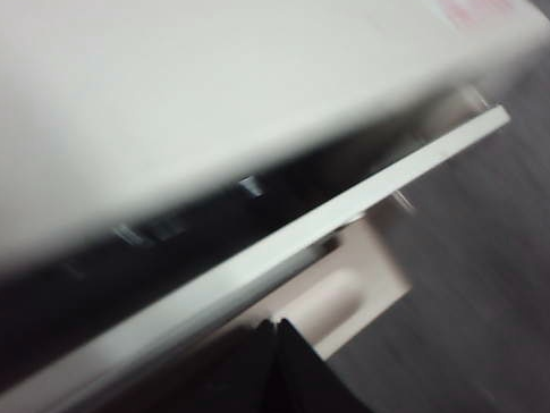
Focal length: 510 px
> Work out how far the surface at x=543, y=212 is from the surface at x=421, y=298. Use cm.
18.3cm.
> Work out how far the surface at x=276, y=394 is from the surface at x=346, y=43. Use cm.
10.8cm.
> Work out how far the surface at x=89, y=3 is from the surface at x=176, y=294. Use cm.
8.1cm.
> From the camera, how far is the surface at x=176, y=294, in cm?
11.8cm.
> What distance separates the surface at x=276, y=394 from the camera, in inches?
4.3in.
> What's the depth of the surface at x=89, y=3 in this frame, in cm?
13.8cm.
